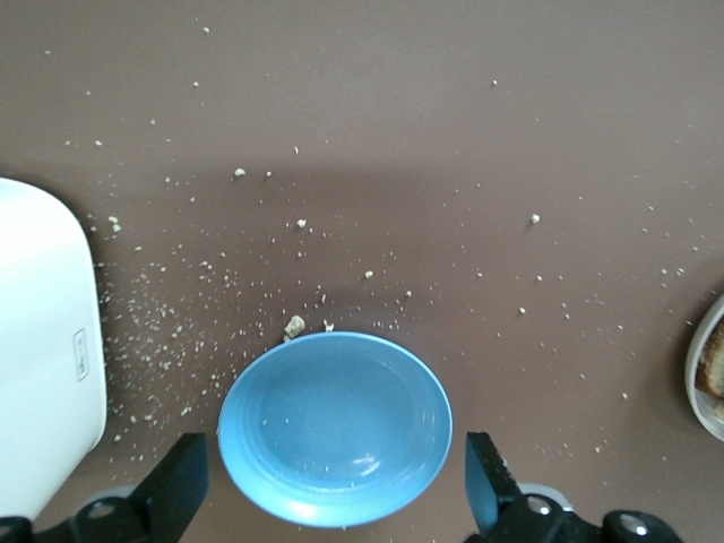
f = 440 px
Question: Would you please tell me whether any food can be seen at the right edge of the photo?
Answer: Yes, a browned piece of food is partly visible there.

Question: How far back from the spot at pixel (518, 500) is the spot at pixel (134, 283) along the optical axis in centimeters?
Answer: Approximately 23.3 centimeters

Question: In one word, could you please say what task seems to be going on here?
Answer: Cleaning

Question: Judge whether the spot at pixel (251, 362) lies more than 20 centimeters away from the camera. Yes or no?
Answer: Yes

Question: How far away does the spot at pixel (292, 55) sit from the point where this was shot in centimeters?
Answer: Approximately 29.8 centimeters

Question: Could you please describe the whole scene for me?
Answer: A brown surface is scattered with many small pale crumbs, and a round blue dish sits near the bottom centre between two dark gripper fingers. A smooth white object with rounded corners is on the left. At the right edge, part of a white dish holding a piece of browned, bread-like food is visible.

